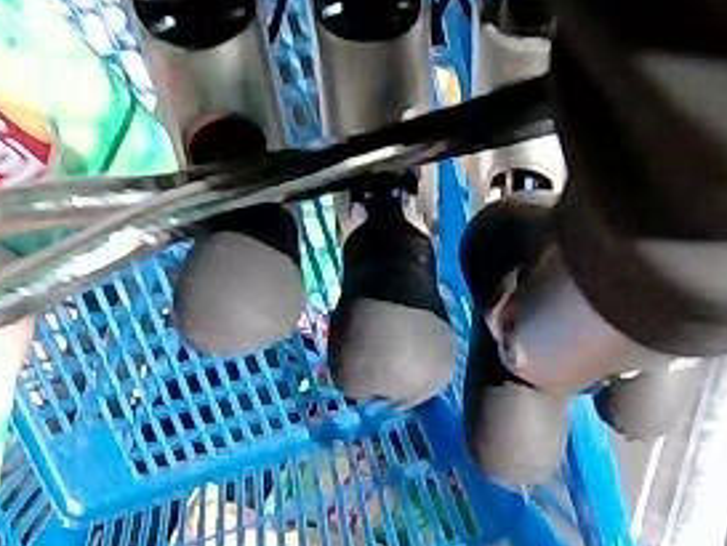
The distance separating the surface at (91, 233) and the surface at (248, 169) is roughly 24 mm.
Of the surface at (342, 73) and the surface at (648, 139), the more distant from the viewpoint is the surface at (342, 73).
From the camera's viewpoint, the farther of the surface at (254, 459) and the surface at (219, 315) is the surface at (254, 459).
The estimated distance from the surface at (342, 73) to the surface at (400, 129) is 15 mm.
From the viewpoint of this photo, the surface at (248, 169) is 115 mm away.
